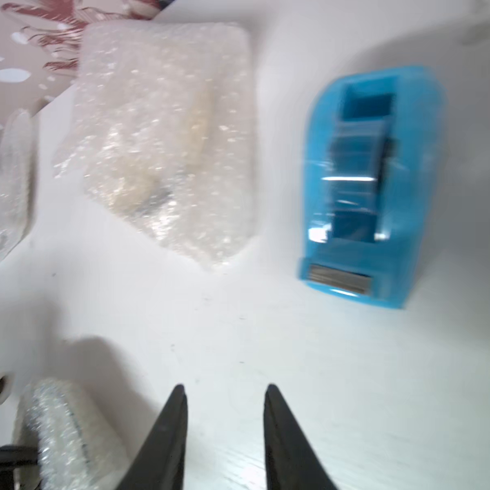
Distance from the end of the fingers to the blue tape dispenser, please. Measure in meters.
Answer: 0.096
